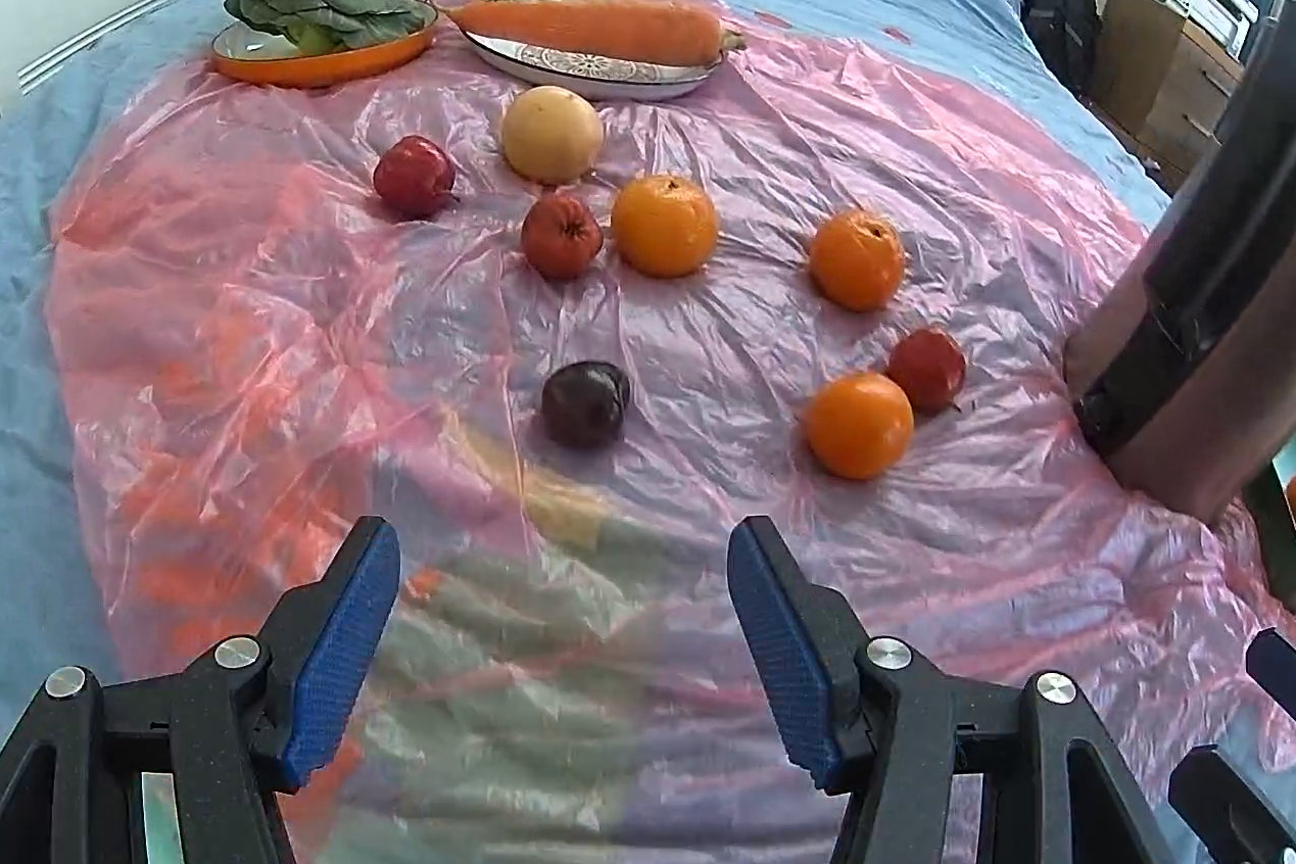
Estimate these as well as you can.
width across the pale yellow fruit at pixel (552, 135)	2.0 inches
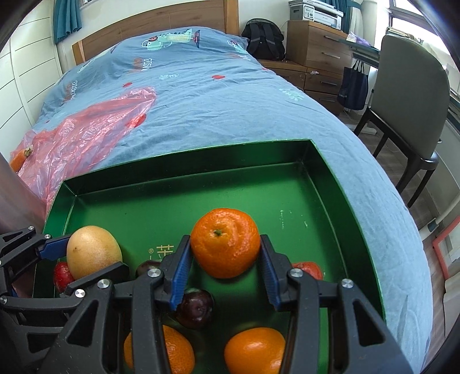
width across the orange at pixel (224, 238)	1.6 inches
